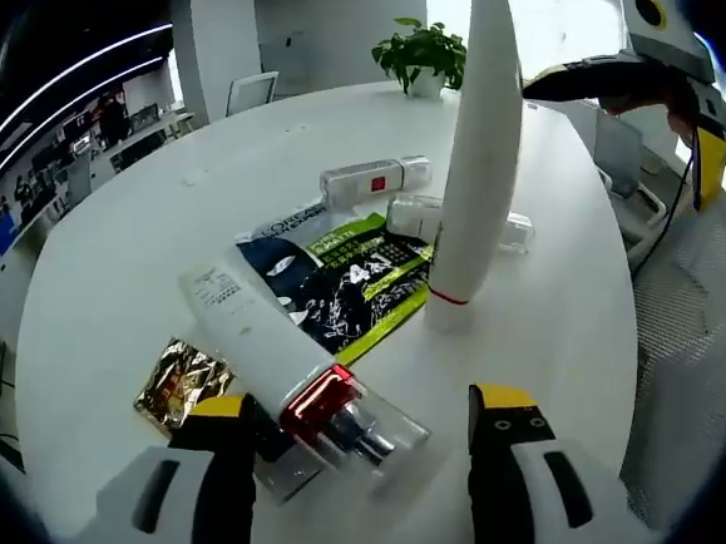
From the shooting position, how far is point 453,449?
10.4 centimetres

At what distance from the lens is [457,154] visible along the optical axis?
0.267 ft

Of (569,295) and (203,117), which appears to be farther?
(203,117)

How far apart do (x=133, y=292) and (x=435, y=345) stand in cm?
26.6

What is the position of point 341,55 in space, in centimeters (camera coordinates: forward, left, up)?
(211.8, 21.8, 229.4)

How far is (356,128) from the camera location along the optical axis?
1.538 ft

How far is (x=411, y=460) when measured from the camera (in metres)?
0.103

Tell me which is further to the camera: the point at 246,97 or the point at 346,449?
the point at 246,97

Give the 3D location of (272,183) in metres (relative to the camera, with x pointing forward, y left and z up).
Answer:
(0.306, 0.113, 0.111)

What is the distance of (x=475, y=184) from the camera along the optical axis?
0.272ft

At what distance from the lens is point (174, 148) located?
58.4 cm

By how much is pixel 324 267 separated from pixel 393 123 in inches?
17.47

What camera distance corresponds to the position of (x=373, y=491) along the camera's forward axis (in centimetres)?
9.2

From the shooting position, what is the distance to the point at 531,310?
6.30 inches

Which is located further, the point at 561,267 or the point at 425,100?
the point at 425,100

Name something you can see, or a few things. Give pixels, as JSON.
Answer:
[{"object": "table", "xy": [115, 257]}]

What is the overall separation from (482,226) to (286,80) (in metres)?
3.625

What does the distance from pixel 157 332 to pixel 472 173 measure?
22.3cm
